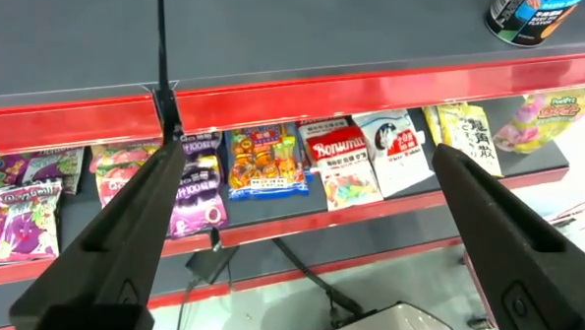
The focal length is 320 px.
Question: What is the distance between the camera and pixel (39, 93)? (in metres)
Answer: Close to 0.251 m.

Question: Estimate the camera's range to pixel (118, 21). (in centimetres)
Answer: Depth: 29.7 cm.

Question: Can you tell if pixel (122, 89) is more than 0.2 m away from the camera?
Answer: yes

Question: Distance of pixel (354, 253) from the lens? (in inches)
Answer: 41.3 in from the camera.

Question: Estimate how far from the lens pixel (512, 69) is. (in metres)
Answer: 0.330 m from the camera.

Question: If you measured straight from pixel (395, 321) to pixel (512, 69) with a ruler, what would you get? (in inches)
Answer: Approximately 34.6 in.

